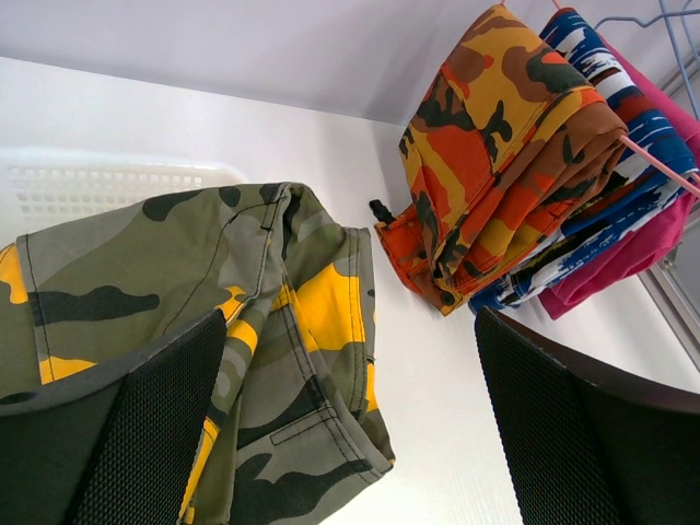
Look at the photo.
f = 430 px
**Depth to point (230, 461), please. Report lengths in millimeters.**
250 mm

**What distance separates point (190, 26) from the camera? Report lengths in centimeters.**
57.8 cm

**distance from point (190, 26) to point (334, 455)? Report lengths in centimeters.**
58.7 cm

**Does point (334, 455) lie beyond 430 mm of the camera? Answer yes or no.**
no

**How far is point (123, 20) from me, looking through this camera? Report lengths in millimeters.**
556 mm

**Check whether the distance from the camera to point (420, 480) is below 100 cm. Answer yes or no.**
yes

